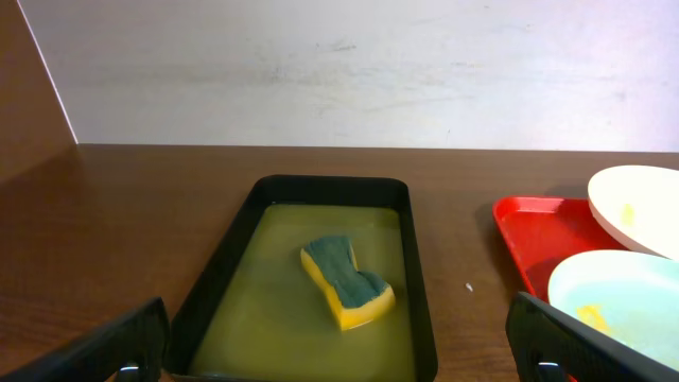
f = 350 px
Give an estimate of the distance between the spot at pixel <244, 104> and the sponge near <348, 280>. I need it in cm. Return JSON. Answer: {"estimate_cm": 41.3}
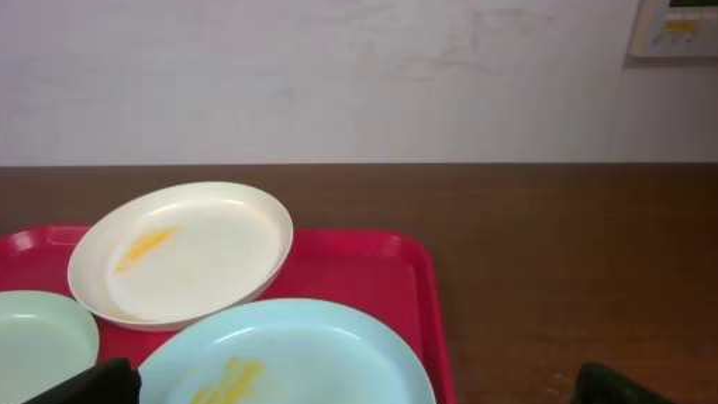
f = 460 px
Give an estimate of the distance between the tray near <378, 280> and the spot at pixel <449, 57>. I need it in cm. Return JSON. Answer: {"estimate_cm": 31.4}
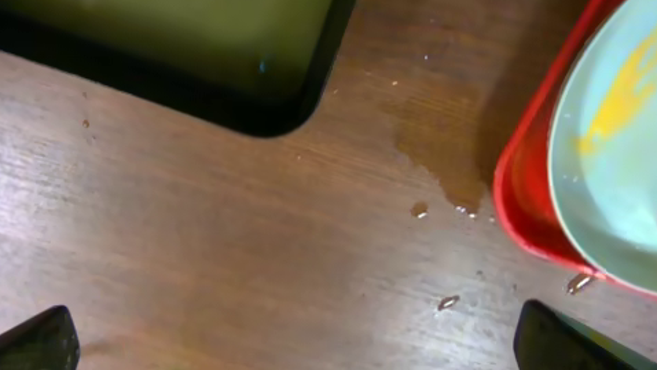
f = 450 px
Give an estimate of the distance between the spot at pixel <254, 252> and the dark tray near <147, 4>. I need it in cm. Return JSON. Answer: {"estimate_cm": 14.8}
